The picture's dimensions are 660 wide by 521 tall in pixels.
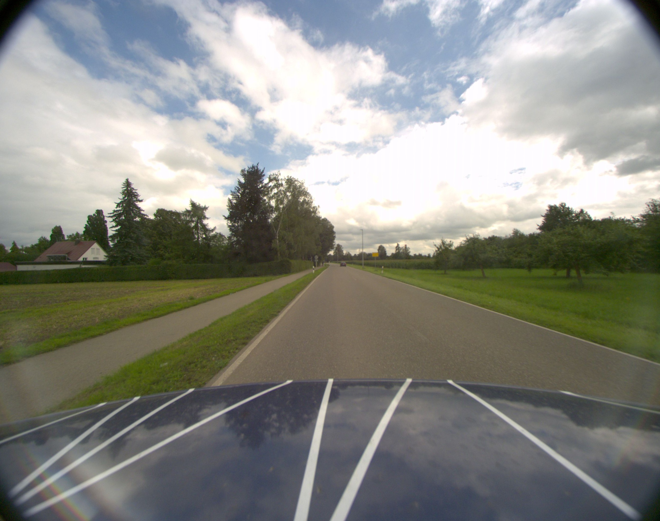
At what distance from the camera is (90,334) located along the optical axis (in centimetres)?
748

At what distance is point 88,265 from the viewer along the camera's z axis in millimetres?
49331

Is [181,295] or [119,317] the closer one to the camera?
[119,317]

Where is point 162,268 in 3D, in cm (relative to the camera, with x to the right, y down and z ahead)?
(-3062, 97, 4215)

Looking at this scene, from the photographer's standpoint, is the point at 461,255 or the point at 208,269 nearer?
the point at 461,255

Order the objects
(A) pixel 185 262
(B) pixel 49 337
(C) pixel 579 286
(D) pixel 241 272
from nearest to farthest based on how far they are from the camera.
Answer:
1. (B) pixel 49 337
2. (C) pixel 579 286
3. (D) pixel 241 272
4. (A) pixel 185 262

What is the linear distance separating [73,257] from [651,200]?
120 metres

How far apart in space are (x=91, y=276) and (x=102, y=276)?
259 centimetres

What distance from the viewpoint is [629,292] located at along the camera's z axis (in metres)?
14.5

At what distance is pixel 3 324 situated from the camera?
406 inches

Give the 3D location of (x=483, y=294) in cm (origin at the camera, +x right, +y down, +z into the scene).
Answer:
(780, 161, 1187)

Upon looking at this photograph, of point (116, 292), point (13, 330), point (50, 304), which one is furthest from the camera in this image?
point (116, 292)

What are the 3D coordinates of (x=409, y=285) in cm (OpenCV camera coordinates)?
(509, 145, 1504)

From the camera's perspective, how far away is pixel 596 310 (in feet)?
26.0

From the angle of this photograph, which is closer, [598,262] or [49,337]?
[49,337]

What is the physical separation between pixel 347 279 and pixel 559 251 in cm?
1424

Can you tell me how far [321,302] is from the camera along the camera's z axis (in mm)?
9303

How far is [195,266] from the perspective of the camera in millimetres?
42860

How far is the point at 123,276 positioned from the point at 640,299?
63518 mm

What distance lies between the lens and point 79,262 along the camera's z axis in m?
48.6

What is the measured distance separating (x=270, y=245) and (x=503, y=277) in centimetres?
3472

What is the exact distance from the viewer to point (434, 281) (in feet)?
59.5

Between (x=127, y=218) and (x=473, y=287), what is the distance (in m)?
67.1
